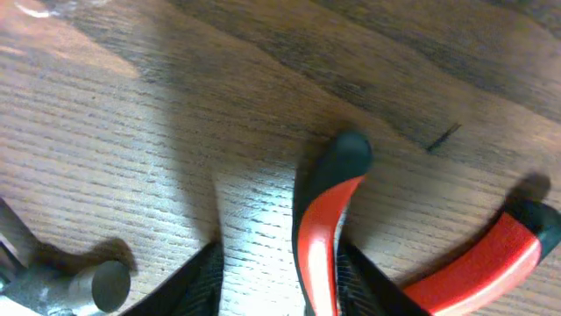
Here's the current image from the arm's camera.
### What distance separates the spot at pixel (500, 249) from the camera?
8.5 centimeters

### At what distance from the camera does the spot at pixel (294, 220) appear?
8.6 centimeters

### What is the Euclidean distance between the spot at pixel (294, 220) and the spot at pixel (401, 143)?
3.8 centimeters

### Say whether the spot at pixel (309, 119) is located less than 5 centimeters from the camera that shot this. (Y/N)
N

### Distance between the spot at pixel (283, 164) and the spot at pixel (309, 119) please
1.5 centimeters

